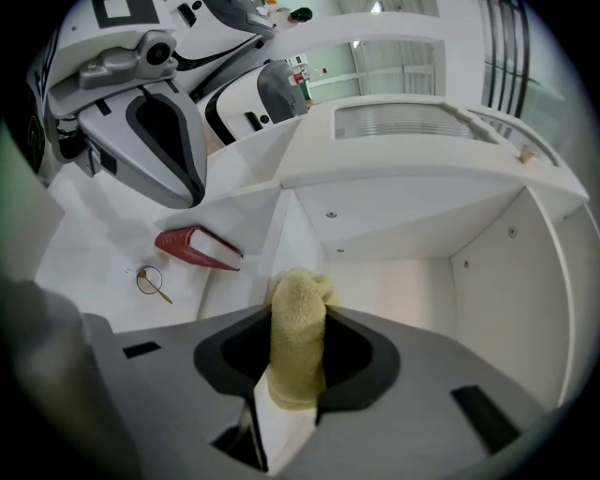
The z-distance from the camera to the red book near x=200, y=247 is 11.1 inches.
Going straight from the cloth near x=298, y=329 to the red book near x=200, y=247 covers 12.2 inches.
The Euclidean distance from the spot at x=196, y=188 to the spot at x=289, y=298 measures 4.0 inches.
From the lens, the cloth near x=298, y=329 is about 2.8 inches away.
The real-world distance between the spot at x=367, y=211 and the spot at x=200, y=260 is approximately 16.4 inches.
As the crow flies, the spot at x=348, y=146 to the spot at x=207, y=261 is 15.6 inches.
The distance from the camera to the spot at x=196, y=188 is 3.5 inches.
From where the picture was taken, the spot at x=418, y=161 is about 3.7 inches away.
